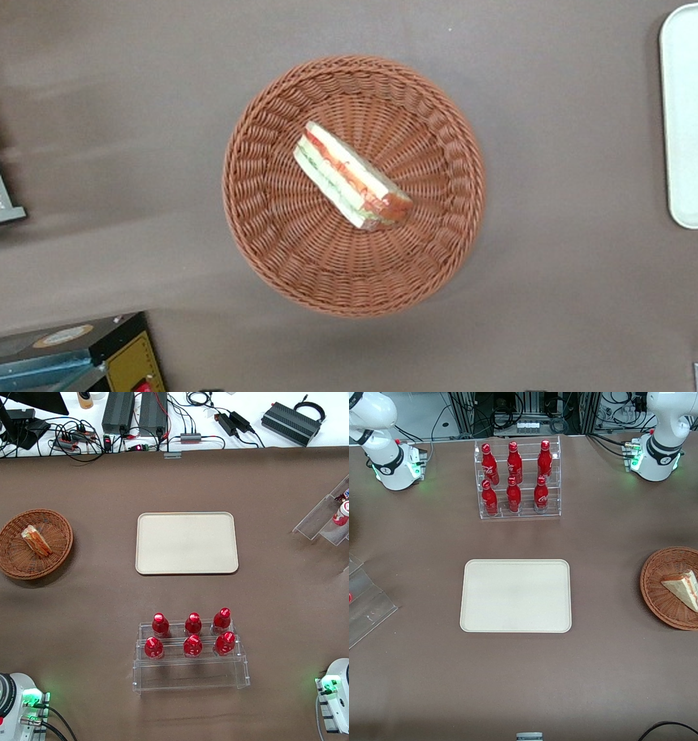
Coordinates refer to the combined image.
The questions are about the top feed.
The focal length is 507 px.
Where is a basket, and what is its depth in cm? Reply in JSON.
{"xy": [276, 243], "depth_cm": 60.9}
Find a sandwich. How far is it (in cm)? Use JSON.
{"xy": [350, 175], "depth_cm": 51.3}
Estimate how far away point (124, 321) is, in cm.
59.6
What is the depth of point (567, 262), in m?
0.643
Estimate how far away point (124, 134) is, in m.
0.597
